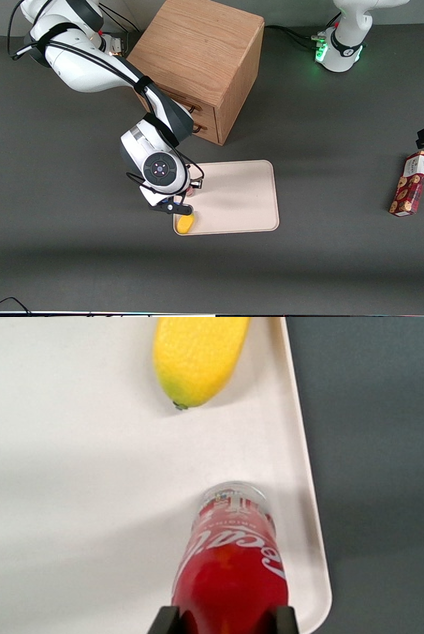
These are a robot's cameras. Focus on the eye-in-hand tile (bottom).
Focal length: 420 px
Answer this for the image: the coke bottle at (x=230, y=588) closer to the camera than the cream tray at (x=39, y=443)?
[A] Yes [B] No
[A]
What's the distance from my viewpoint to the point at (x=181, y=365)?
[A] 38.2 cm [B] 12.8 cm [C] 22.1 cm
[C]
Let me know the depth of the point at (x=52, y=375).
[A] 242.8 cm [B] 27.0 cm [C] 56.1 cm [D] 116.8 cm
[B]
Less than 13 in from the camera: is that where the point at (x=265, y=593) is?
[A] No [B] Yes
[B]
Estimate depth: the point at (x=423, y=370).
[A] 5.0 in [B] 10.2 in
[B]
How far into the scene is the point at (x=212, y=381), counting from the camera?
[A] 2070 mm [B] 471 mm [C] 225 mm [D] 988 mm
[C]
